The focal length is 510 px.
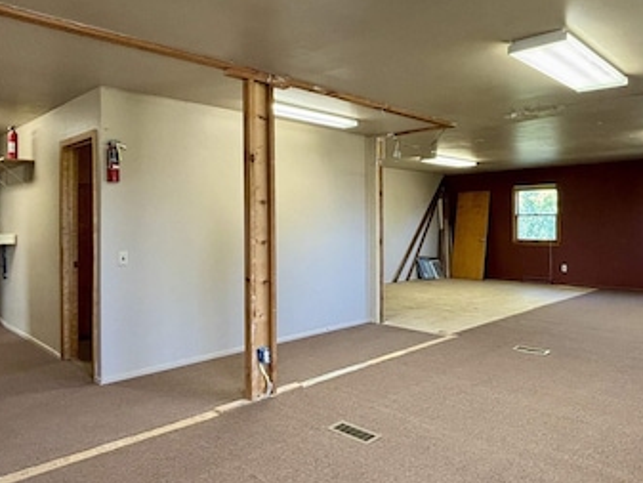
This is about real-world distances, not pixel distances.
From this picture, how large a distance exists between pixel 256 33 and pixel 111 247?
7.53 ft

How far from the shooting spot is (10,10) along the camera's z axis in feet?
8.85

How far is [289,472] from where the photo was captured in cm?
269

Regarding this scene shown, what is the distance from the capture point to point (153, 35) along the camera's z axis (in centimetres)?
307

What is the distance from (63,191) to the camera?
16.7 feet

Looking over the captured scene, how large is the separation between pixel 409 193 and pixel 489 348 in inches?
248

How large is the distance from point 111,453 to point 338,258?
12.1 ft

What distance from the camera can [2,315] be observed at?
711 cm

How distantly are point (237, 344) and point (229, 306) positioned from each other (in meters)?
0.42

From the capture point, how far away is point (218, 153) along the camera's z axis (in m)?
5.07

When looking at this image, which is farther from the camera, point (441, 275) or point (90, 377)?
point (441, 275)

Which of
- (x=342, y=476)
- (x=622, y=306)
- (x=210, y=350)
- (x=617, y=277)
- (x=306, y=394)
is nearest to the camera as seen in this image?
(x=342, y=476)

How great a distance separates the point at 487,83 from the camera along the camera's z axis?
4.02 metres

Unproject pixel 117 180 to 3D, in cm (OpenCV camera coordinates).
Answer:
(-166, -52, 438)

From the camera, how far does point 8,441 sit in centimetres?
326

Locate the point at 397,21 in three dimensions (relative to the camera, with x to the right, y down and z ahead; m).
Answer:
(0.44, -1.24, 2.78)

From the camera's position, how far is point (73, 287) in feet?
16.9

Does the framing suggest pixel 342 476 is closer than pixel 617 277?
Yes

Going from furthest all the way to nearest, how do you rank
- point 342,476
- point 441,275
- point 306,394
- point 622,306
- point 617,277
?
1. point 441,275
2. point 617,277
3. point 622,306
4. point 306,394
5. point 342,476

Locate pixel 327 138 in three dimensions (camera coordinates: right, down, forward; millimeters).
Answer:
(106, -1261, 6099)

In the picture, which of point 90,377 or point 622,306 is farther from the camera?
point 622,306

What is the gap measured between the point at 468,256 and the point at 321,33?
8926mm

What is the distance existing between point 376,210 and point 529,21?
401 centimetres
